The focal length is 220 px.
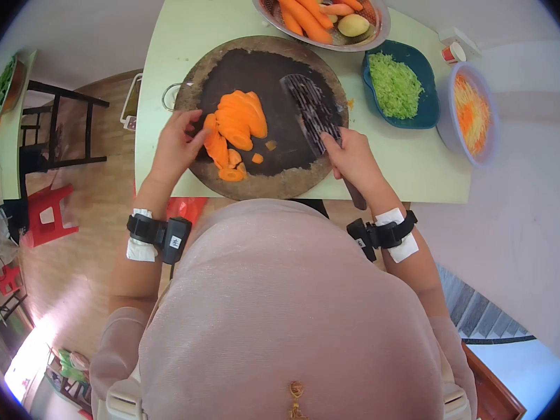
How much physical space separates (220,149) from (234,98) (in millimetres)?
96

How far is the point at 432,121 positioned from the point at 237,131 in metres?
0.469

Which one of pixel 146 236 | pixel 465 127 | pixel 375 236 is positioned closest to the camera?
pixel 146 236

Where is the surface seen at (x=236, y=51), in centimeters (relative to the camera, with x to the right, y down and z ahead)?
(-8.7, -30.7, 32.9)

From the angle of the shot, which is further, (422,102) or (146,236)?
(422,102)

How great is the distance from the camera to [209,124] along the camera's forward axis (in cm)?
34.6

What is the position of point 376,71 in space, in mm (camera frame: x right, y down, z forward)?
(219, -316, 382)

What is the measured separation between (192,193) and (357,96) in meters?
0.427

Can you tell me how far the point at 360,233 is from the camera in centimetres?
31.9

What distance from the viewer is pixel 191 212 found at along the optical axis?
39.14 inches

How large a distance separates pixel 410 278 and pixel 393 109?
0.386 metres

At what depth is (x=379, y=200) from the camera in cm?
28.0

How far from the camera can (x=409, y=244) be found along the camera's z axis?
0.265 m

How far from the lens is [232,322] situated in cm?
13.6

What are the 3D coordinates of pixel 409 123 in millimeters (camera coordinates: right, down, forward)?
(326, -219, 441)

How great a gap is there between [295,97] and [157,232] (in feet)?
1.036

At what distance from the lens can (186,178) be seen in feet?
1.388

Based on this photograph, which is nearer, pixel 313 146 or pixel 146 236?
pixel 146 236

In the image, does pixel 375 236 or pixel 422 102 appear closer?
pixel 375 236

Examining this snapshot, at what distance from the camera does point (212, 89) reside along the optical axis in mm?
345

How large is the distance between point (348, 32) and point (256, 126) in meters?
0.325

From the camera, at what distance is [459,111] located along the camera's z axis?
38.2 centimetres

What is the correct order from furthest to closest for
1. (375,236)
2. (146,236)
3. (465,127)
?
1. (465,127)
2. (375,236)
3. (146,236)
